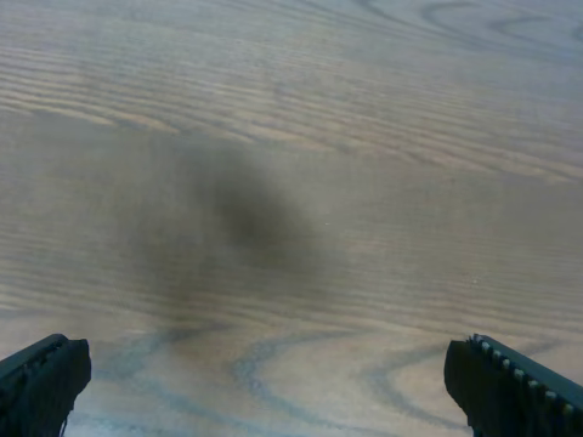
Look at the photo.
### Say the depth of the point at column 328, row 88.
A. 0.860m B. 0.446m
B

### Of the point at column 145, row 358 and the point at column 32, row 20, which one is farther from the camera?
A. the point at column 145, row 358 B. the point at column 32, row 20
B

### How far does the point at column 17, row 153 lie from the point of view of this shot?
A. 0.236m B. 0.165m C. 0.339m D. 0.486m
C

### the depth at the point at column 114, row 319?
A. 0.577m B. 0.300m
B

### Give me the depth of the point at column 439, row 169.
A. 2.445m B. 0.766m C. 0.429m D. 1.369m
C

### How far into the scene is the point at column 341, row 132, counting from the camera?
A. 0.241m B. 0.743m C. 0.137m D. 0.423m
D

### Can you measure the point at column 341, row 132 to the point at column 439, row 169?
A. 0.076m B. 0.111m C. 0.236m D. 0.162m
B

